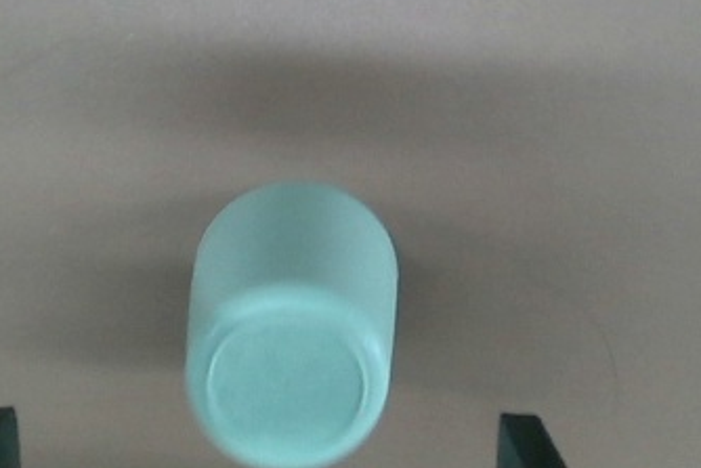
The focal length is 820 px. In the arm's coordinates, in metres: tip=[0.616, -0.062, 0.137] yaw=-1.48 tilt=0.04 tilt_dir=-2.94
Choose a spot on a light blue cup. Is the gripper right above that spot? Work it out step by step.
Light blue cup: pixel (294, 292)
Spot straight below the gripper: (276, 335)
Offset right in the picture ≈ 0.005 m
Offset up in the picture ≈ 0.009 m
Picture right, in the arm's axes = (cos(yaw), sin(yaw)) = (cos(-1.48), sin(-1.48)) = (0.091, -0.996)
Picture up, in the arm's axes = (-sin(yaw), cos(yaw)) = (0.996, 0.091)
Move = offset right · picture right + offset up · picture up = 0.005 · (0.091, -0.996) + 0.009 · (0.996, 0.091) = (0.009, -0.004) m
Target = tip + move = (0.616, -0.062) + (0.009, -0.004) = (0.625, -0.066) m
Length of the move = √(0.009² + (-0.004)²) = 0.010 m
Lined up (within 0.02 m)? 0.010 < 0.02, so yes
